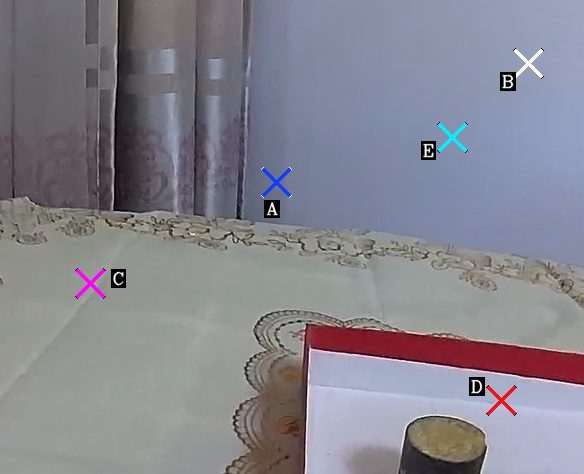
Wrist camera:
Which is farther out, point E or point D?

point E

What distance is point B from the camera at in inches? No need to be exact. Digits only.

43

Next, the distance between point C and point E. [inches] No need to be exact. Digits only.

36

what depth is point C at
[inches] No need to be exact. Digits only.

17

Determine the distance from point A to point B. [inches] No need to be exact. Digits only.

23

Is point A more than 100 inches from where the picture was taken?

No.

